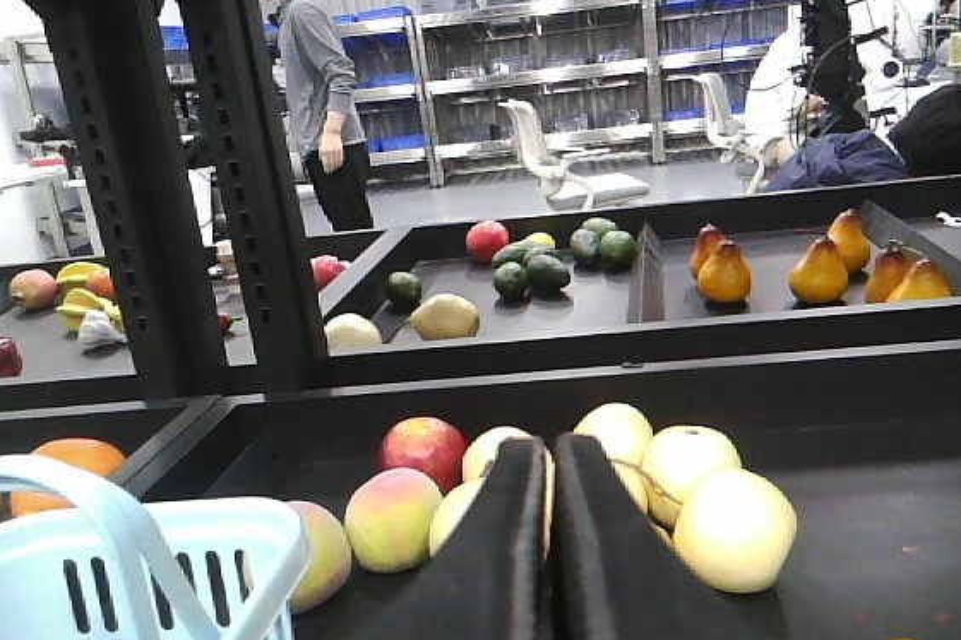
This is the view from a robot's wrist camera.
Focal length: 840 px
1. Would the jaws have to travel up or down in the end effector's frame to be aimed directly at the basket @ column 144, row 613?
down
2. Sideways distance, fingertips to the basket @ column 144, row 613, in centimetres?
14.0 centimetres to the left
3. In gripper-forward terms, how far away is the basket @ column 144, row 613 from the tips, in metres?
0.142 metres
